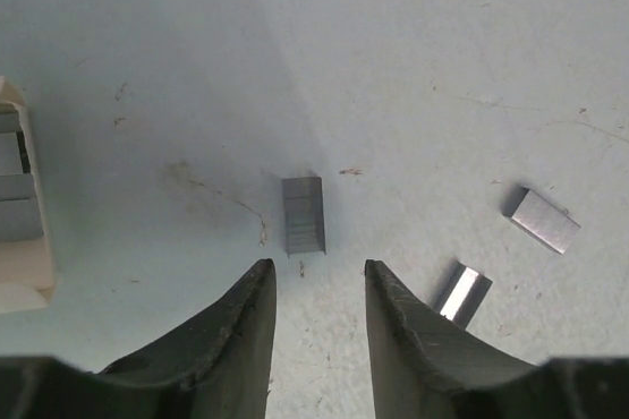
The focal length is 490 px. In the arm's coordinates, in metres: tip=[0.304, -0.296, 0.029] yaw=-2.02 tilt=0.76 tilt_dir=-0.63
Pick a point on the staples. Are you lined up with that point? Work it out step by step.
Staples: pixel (304, 215)
Going straight down, the gripper lands at: (310, 257)
Offset right in the picture ≈ -0.002 m
Offset up in the picture ≈ 0.014 m
Picture right, in the arm's axes = (cos(yaw), sin(yaw)) = (cos(-2.02), sin(-2.02)) = (-0.434, -0.901)
Picture up, in the arm's axes = (-sin(yaw), cos(yaw)) = (0.901, -0.434)
Move = offset right × picture right + offset up × picture up = -0.002 × (-0.434, -0.901) + 0.014 × (0.901, -0.434) = (0.013, -0.004) m
New position = tip + move = (0.304, -0.296) + (0.013, -0.004) = (0.317, -0.300) m
Length of the move = √(0.013² + (-0.004)²) = 0.014 m
Lined up (within 0.02 m)? 0.014 < 0.02, so yes
